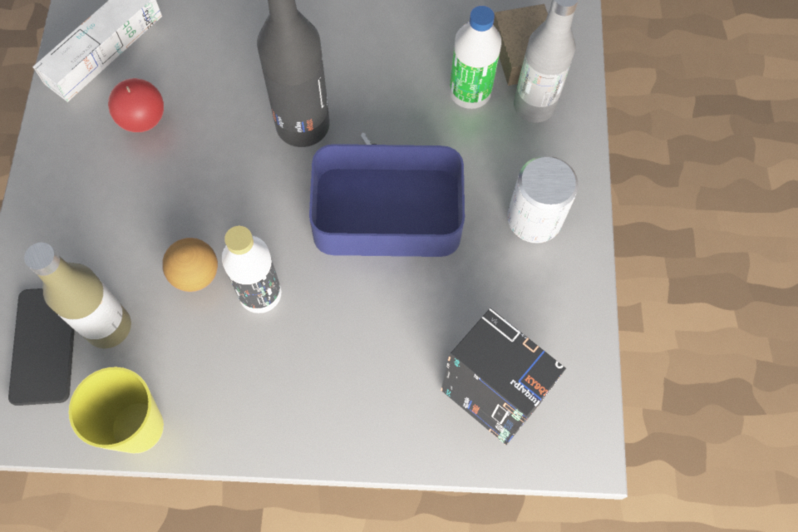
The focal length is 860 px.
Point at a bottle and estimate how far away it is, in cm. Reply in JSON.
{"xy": [475, 59], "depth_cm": 111.1}
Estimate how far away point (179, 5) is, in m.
1.278
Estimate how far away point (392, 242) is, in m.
1.090
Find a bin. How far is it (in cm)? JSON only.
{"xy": [386, 200], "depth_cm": 115.9}
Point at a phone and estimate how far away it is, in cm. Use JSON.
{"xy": [40, 353], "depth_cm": 106.9}
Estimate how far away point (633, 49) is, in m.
2.039
